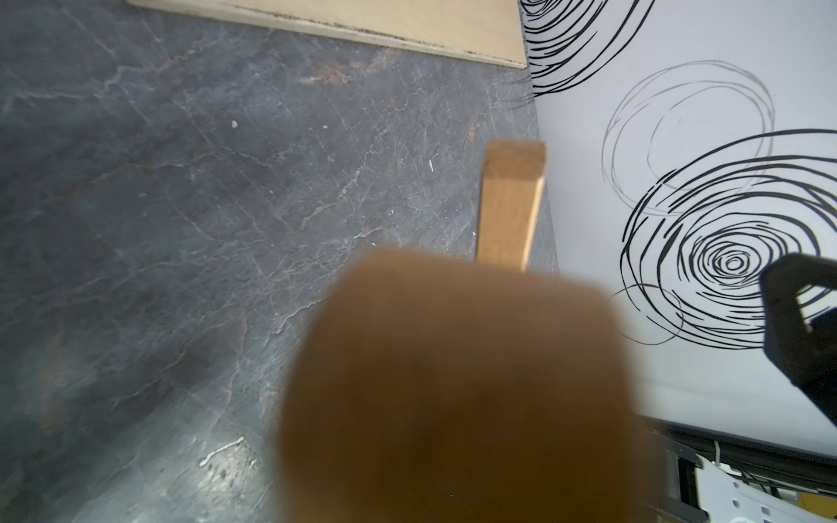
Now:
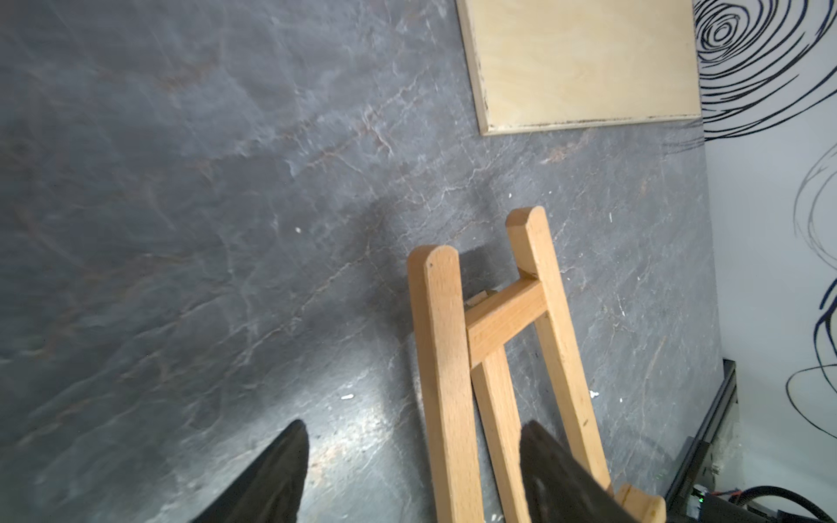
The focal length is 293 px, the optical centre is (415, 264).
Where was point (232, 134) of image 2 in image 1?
out of view
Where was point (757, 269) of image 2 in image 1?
[580, 213]
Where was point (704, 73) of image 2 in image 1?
[529, 27]
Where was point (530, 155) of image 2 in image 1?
[275, 66]
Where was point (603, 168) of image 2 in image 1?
[415, 104]
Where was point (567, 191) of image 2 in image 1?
[358, 127]
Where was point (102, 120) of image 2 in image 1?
out of view
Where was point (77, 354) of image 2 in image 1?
out of view
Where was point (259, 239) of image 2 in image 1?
out of view
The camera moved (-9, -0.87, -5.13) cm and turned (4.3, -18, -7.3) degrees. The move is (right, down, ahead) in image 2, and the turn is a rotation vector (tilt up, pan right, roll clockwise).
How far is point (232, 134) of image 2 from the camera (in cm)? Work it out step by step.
In image 1: out of view, so can't triangulate
Estimated depth ~ 10.8 cm
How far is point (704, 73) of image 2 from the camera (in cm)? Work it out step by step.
In image 1: (529, 27)
Lens distortion: small, but non-square pixels can throw off triangulation
Estimated depth ~ 47.4 cm
